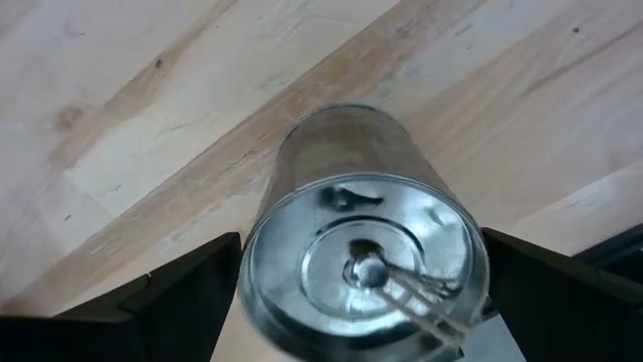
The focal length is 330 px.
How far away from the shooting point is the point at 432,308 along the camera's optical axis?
98mm

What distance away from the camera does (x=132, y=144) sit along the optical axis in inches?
6.84

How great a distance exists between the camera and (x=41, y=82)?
16.0 cm

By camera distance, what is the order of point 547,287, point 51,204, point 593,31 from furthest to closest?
point 51,204 > point 593,31 > point 547,287

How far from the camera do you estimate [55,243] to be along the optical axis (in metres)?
0.202

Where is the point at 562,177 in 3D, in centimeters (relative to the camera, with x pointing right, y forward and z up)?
(13.2, 17.9, 0.4)

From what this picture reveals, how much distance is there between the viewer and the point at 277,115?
6.54 inches

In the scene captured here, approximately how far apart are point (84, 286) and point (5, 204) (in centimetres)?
6.8

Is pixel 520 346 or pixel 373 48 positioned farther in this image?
pixel 373 48

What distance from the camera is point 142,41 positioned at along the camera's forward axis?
15.2 centimetres

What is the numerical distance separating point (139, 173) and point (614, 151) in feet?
0.849

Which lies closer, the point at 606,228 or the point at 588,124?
the point at 588,124

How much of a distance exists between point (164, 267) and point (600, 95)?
0.668ft

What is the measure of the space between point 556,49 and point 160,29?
0.607ft

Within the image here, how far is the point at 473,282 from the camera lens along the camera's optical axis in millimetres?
96

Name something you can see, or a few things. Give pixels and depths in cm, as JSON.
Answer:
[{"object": "silver holder", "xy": [362, 231], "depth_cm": 9.3}]

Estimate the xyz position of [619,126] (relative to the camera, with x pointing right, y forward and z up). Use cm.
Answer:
(15.2, 16.6, 3.0)

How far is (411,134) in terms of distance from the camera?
17.0 cm
